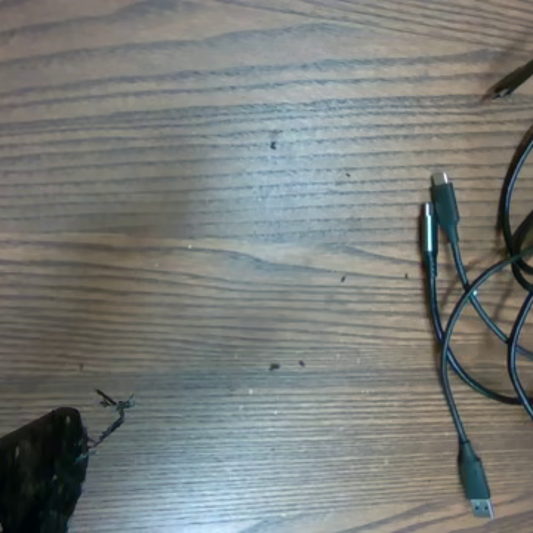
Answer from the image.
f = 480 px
Determine, in the wrist camera frame, whether the TCP must shift up or down to point straight at the plug seen at <474, 480>. -> down
What is the lateral distance, with direction, from the gripper tips to the plug seen at <474, 480>, in m? Positive means left. -> -0.096
Along the gripper's pointing direction, how far is the fingertip plane from the plug seen at <474, 480>, in m? -> 0.145
